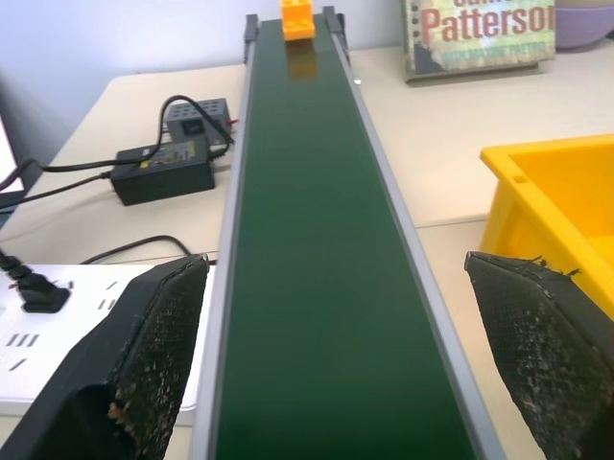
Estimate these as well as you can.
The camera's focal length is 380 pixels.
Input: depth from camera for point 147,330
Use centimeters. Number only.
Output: 6.5
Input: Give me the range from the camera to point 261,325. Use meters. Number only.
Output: 0.154
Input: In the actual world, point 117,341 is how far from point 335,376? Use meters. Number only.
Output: 0.091
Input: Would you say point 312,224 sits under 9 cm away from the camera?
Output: no
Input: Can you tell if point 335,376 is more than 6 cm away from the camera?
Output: yes
